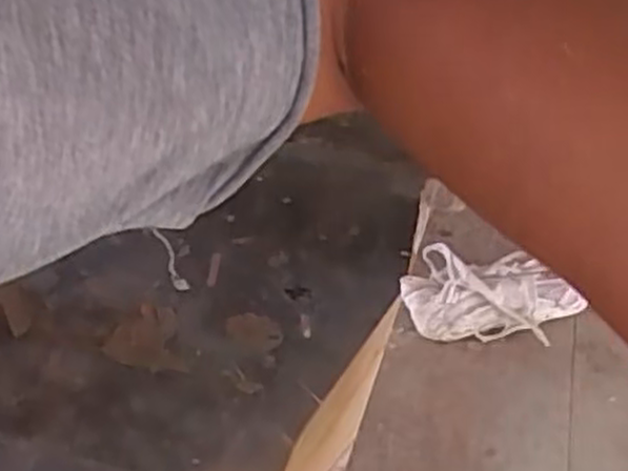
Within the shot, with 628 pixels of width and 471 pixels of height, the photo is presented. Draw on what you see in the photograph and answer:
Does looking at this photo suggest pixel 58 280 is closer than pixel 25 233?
No

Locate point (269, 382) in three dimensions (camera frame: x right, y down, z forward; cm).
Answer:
(-11.1, 36.7, 201.9)

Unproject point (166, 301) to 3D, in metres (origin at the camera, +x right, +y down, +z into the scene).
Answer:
(-0.377, 0.169, 2.071)

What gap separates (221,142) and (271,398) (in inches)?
67.22

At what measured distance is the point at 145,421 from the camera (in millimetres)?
1795

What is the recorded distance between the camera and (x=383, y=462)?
2.414 feet

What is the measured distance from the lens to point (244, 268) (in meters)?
2.237

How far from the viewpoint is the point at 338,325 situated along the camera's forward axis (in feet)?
6.996

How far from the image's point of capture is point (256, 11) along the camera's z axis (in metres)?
0.210

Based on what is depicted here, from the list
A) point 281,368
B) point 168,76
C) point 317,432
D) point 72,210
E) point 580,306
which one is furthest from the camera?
point 281,368

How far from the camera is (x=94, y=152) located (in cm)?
21.6

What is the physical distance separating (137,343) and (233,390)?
278mm

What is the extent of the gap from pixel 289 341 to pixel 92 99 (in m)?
1.915

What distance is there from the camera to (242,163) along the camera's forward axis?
9.81 inches

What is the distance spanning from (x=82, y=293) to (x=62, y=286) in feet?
0.192

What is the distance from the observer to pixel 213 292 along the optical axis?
2162 mm

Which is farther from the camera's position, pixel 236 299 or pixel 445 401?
pixel 236 299

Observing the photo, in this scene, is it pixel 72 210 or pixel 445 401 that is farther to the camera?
pixel 445 401

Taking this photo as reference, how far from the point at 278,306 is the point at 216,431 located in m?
0.436

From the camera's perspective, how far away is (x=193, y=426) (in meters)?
1.801

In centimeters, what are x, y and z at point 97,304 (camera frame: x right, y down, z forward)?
(-55.8, 17.7, 208.1)

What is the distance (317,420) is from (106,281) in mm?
745

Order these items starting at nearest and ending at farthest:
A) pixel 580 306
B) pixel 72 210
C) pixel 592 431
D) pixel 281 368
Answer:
1. pixel 72 210
2. pixel 592 431
3. pixel 580 306
4. pixel 281 368
